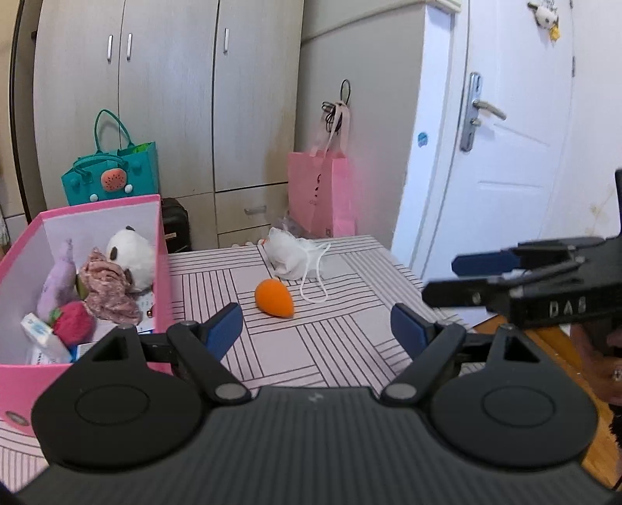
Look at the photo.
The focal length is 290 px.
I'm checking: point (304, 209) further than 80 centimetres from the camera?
yes
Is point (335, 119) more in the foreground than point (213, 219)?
yes
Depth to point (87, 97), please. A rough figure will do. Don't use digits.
sixty-seven centimetres
